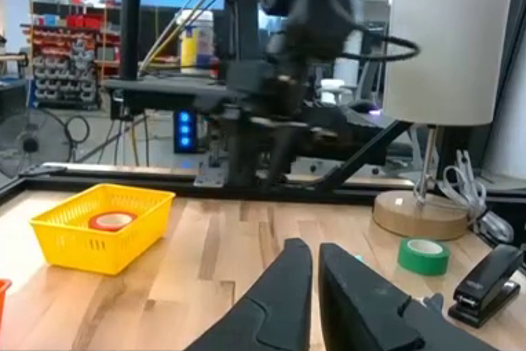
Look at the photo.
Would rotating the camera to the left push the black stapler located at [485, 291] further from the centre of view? Yes.
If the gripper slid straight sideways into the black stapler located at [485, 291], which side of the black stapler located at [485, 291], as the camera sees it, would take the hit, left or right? Left.
